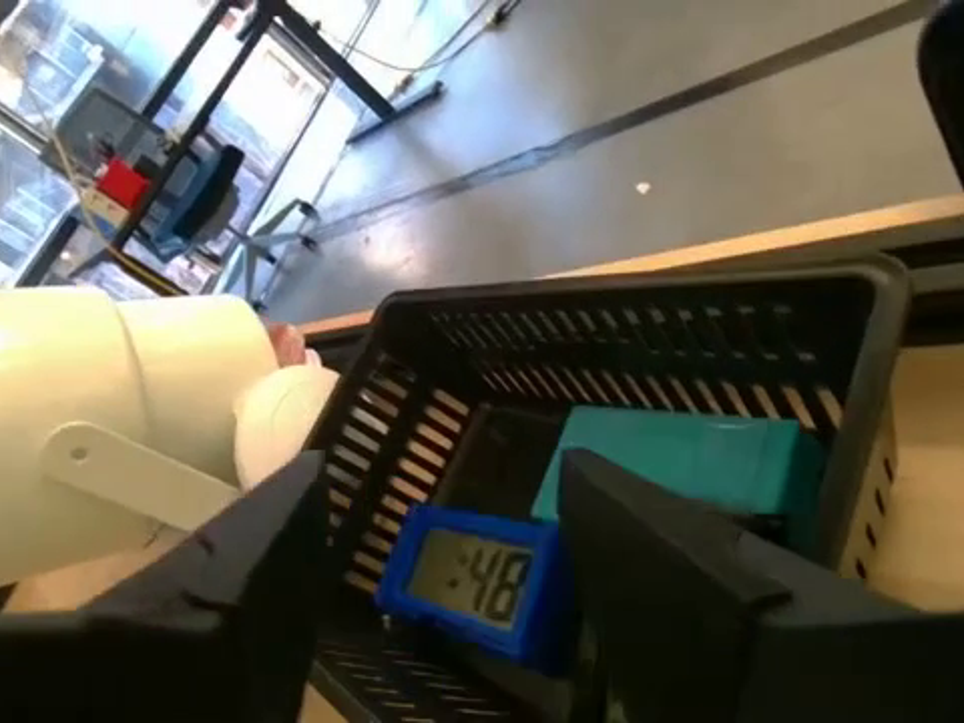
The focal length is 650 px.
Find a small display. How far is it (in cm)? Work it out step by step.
Pixel: (478, 583)
Opposite edges: (468, 642), (512, 519)
Apparent span = sqrt((512 - 468)^2 + (642 - 519)^2) = 131 px
True span: about 3.3 cm
Depth = focal length * true span / apparent span = 650 * 3.3 / 131 = 16.4 cm
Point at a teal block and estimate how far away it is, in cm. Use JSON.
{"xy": [685, 464], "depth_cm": 14.7}
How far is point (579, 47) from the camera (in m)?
2.249
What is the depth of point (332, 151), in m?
3.690
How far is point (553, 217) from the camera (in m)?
1.831
